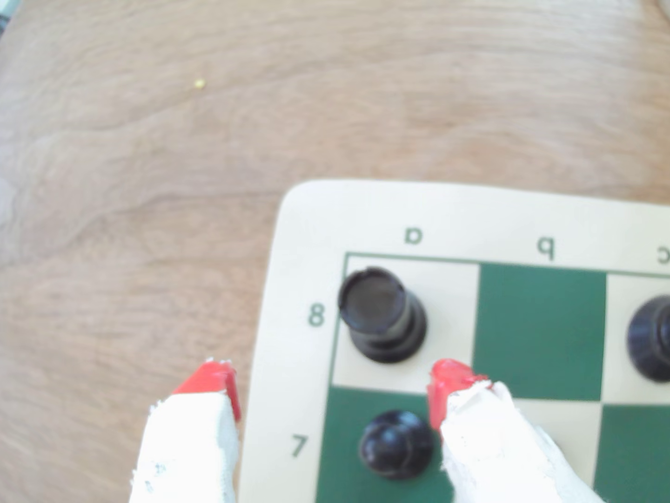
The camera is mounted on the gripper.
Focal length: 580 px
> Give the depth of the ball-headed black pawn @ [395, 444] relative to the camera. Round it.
13 cm
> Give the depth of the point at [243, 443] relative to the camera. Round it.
15 cm
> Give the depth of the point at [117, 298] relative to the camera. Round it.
18 cm
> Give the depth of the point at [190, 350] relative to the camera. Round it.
17 cm
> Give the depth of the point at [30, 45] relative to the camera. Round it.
24 cm
